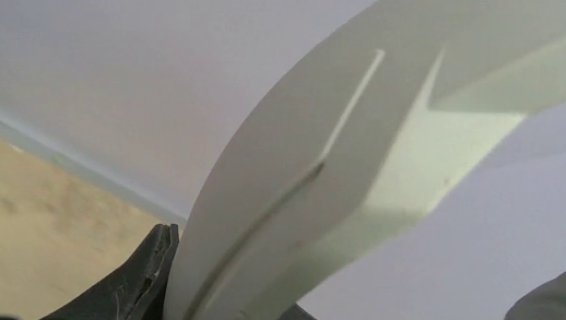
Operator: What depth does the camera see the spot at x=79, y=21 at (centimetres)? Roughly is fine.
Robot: 39 cm
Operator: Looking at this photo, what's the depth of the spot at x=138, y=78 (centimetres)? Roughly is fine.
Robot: 47 cm
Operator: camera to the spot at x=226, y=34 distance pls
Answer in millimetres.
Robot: 433 mm
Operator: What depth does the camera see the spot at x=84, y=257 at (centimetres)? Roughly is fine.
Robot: 56 cm
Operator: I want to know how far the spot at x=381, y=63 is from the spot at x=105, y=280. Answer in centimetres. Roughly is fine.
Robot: 7 cm
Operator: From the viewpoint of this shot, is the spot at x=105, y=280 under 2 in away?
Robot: No
